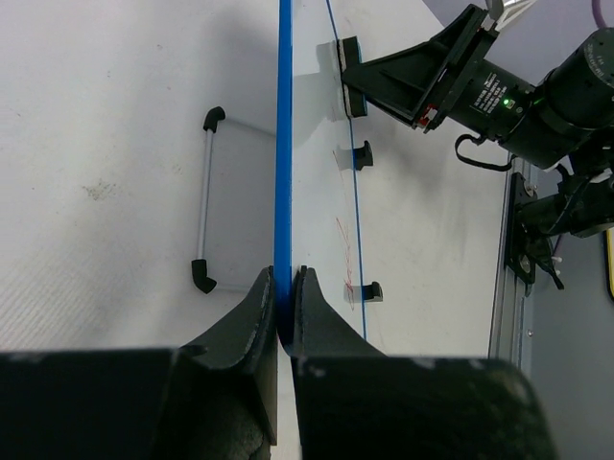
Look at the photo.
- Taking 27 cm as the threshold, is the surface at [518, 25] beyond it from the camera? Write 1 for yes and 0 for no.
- 1
